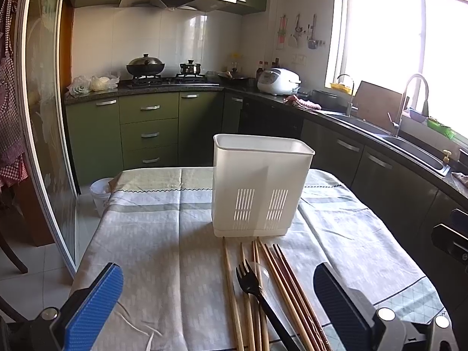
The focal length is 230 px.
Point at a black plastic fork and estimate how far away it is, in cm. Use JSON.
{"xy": [247, 280], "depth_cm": 29.6}
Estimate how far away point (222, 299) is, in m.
0.283
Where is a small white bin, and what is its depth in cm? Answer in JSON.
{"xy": [260, 174], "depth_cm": 31.8}
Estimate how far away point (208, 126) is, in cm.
190.6
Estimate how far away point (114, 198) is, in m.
0.447
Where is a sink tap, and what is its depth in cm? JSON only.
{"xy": [396, 123], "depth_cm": 99.2}
